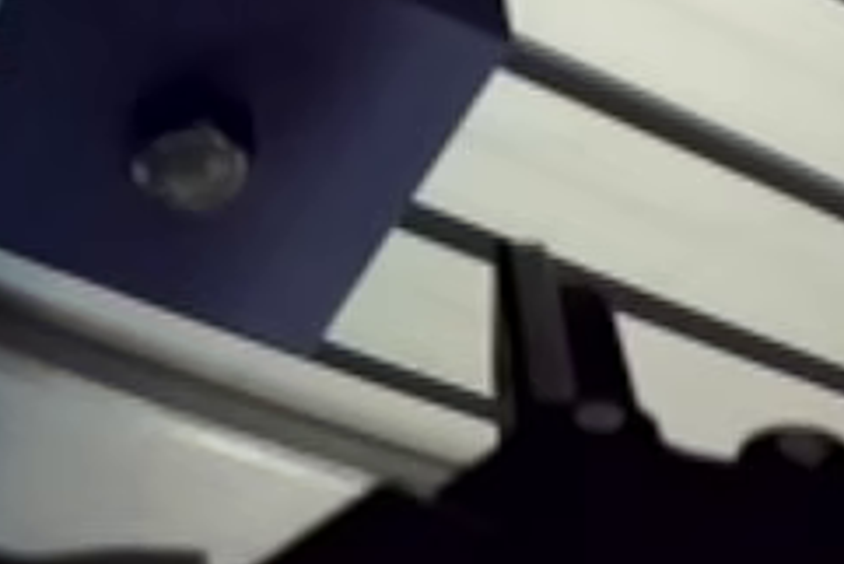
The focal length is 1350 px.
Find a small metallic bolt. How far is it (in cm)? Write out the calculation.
Position in the image: (190, 169)
Endpoints: (157, 133), (226, 202)
Span in the image = √((226 − 157)² + (202 − 133)²) = 98 px
Actual span ≈ 1.6 cm
Distance = focal length × actual span ÷ span in the image = 1350 × 1.6 ÷ 98 = 22.0 cm
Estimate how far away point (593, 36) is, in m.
0.288
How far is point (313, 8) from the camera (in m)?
0.202
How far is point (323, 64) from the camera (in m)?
0.208
